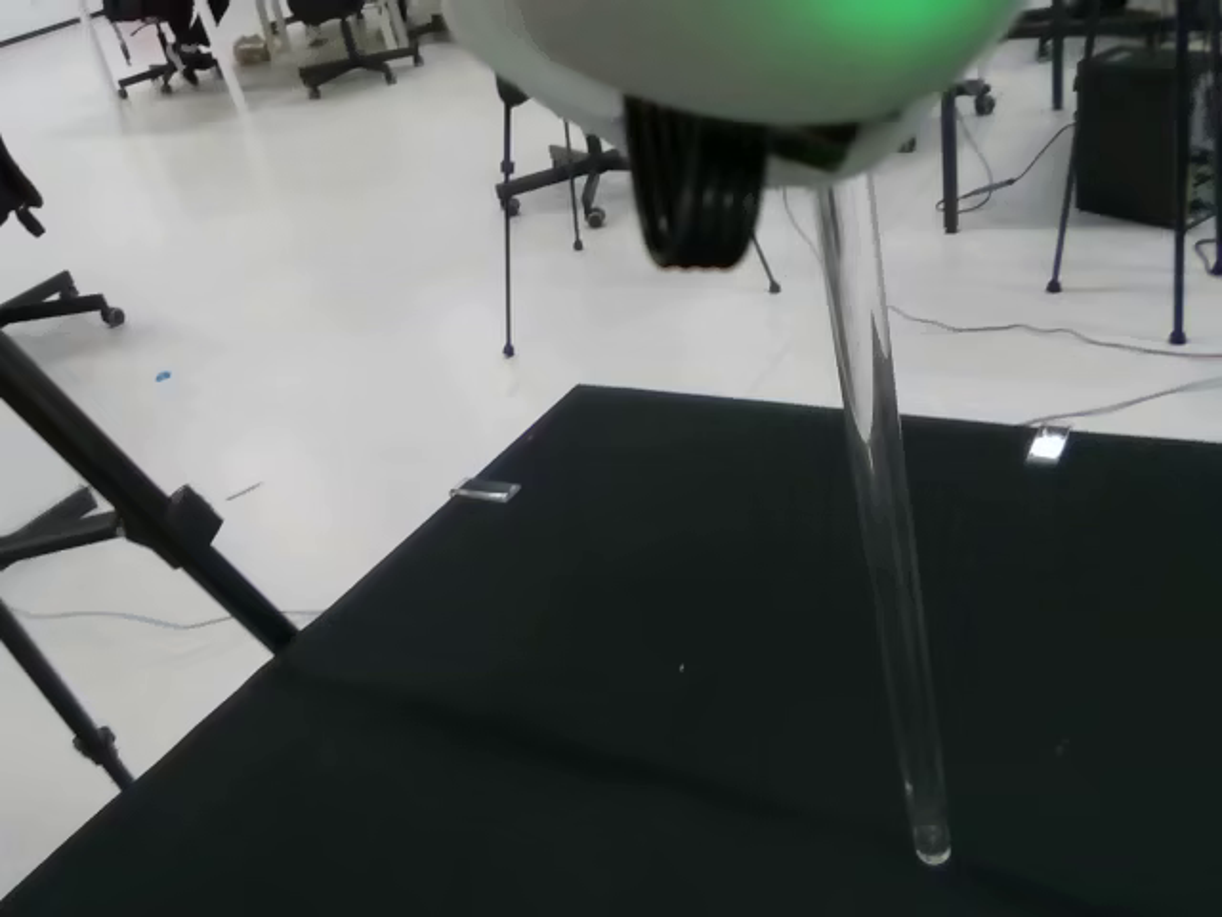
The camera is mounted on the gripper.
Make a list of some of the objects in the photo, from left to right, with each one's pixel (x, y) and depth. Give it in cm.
black tripod: [568, 167]; 360.9 cm
black box: [1127, 96]; 270.3 cm

